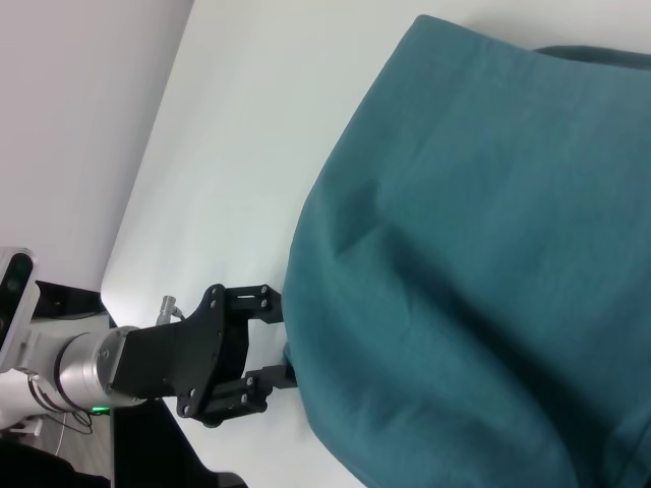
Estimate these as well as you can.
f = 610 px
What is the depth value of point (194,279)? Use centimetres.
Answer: 58.9 centimetres
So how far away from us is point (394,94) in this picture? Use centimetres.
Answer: 36.4 centimetres
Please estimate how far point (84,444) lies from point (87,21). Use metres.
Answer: 2.562 metres
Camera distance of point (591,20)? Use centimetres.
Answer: 30.1 centimetres
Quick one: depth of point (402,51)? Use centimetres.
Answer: 36.8 centimetres
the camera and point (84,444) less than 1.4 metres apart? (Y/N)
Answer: N
